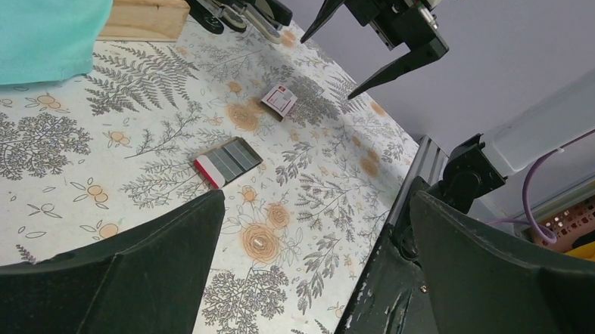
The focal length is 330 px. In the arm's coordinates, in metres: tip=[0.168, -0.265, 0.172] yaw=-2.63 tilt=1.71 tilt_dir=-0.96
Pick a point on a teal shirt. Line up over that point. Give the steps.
Teal shirt: pixel (54, 3)
Spot straight below the gripper: (191, 321)
Gap right in the picture ≈ -0.208 m
Gap up in the picture ≈ 0.197 m
Picture right, in the arm's axes = (cos(yaw), sin(yaw)) = (cos(-2.63), sin(-2.63)) = (-0.872, -0.490)
Picture up, in the arm's axes = (-sin(yaw), cos(yaw)) = (0.490, -0.872)
Move = gap right · picture right + gap up · picture up = -0.208 · (-0.872, -0.490) + 0.197 · (0.490, -0.872) = (0.278, -0.070) m
Goal = tip + move = (0.168, -0.265) + (0.278, -0.070) = (0.446, -0.335) m
Length of the move = √(0.278² + (-0.070)²) = 0.287 m
Lined up already (within 0.02 m)? 0.287 ≥ 0.02, so no
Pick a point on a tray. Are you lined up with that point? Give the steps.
Tray: pixel (150, 9)
Spot straight below the gripper: (191, 321)
Gap right in the picture ≈ -0.159 m
Gap up in the picture ≈ 0.279 m
Picture right, in the arm's axes = (cos(yaw), sin(yaw)) = (cos(-2.63), sin(-2.63)) = (-0.872, -0.490)
Picture up, in the arm's axes = (-sin(yaw), cos(yaw)) = (0.490, -0.872)
Move = gap right · picture right + gap up · picture up = -0.159 · (-0.872, -0.490) + 0.279 · (0.490, -0.872) = (0.275, -0.165) m
Goal = tip + move = (0.168, -0.265) + (0.275, -0.165) = (0.443, -0.430) m
Length of the move = √(0.275² + (-0.165)²) = 0.321 m
Lined up (within 0.02 m)? 0.321 ≥ 0.02, so no
